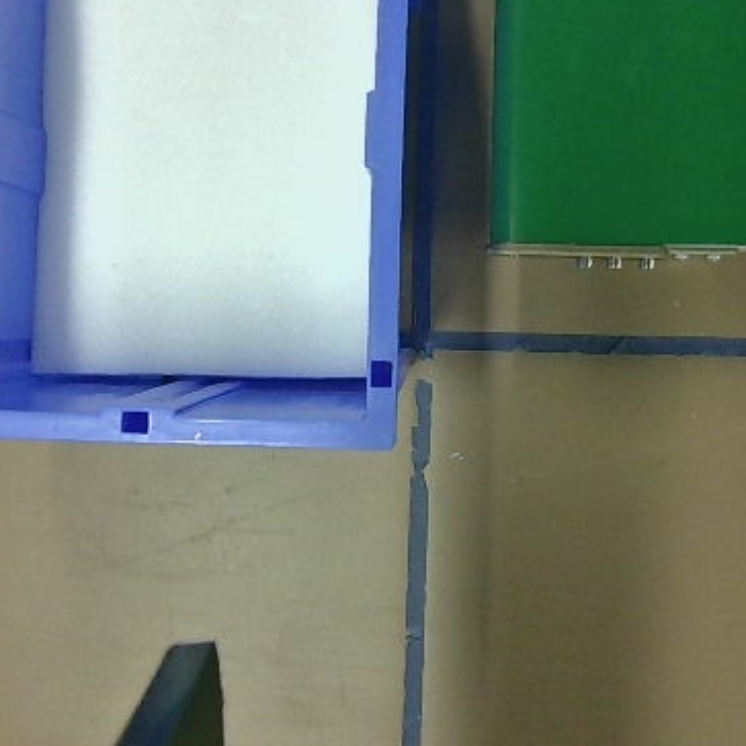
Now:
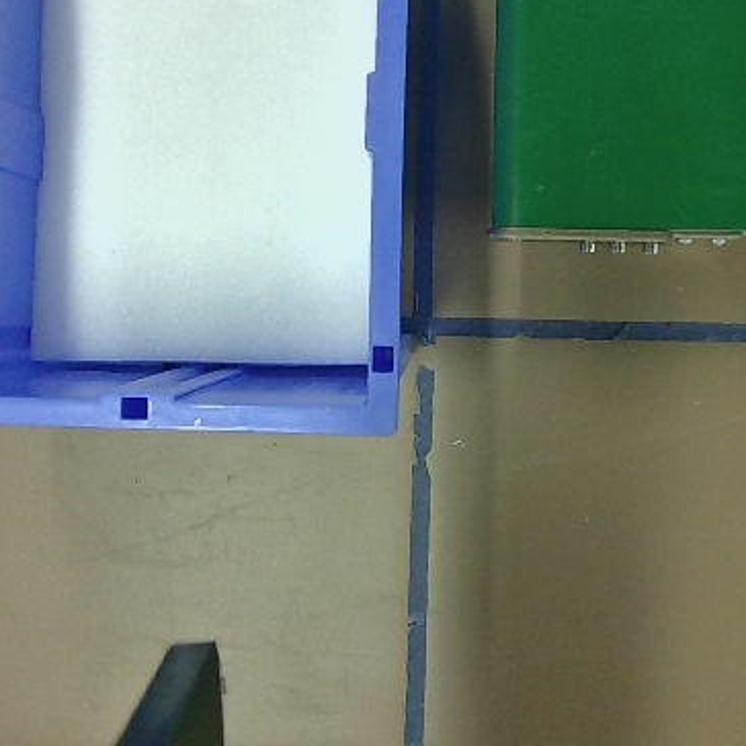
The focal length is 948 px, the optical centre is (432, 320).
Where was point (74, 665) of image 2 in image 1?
[73, 676]
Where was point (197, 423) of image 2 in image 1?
[197, 437]
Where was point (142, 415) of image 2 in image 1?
[142, 428]
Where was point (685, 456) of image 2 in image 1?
[682, 469]
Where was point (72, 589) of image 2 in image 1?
[71, 601]
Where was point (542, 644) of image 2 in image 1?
[539, 657]
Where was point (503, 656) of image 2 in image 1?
[500, 669]
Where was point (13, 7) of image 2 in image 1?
[16, 23]
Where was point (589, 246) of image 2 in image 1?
[586, 262]
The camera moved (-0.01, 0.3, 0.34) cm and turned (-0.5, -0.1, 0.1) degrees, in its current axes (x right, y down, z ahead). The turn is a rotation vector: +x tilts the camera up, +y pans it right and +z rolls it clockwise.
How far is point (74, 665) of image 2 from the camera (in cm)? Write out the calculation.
Same point in image 1: (73, 676)
Lens distortion: small
Without the rotation = (73, 676) rotated by (0.5, 0.1, -0.1) degrees = (77, 667)
Parallax in x = 77 − 74 = 3 px, too small to triangulate
Depth ≈ 51.0 cm
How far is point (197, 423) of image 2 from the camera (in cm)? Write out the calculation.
Same point in image 1: (197, 437)
Lens distortion: small
Without the rotation = (197, 437) rotated by (0.5, 0.1, -0.1) degrees = (199, 429)
Parallax in y = 429 − 423 = 6 px, too small to triangulate
Depth ≈ 36.6 cm
